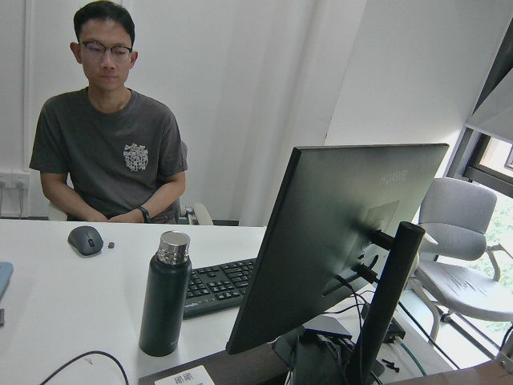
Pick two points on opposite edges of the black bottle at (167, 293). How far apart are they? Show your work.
Real span ≈ 6.4 cm
Endpoints: (146, 290), (184, 297)
Apparent span = √((184 - 146)² + (297 - 290)²) = 39 px
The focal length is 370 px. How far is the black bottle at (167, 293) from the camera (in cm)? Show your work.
Depth = focal length × real span / apparent span = 370 × 6.4 / 39 = 60.7 cm
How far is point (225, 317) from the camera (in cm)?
79.1
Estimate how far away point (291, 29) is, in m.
1.907
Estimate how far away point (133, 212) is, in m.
1.287
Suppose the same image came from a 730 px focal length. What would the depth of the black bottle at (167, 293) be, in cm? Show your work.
Depth = focal length × real span / apparent span = 730 × 6.4 / 39 = 119.8 cm
